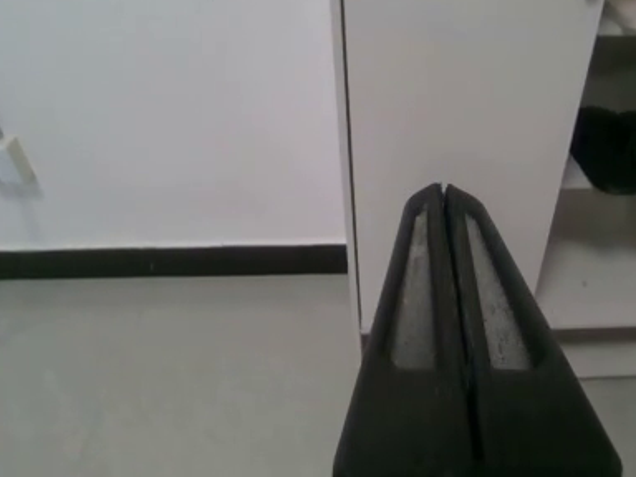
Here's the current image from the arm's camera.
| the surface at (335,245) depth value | 101.5 centimetres. |
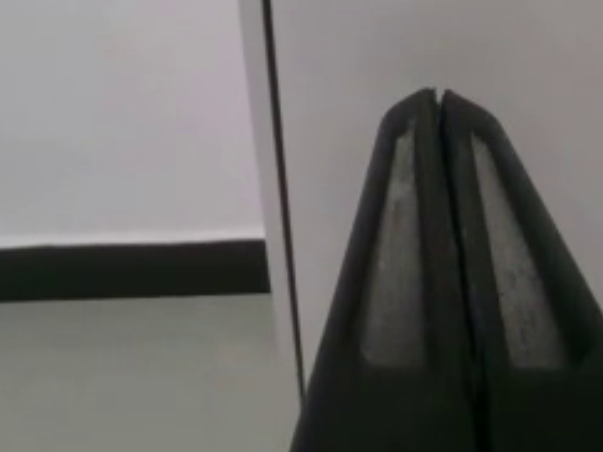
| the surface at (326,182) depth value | 35.9 centimetres. |
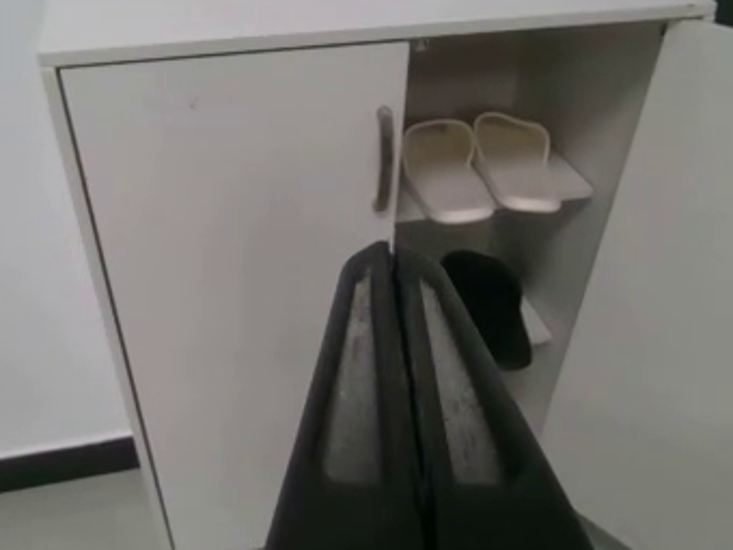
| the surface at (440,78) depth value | 83.4 centimetres. |
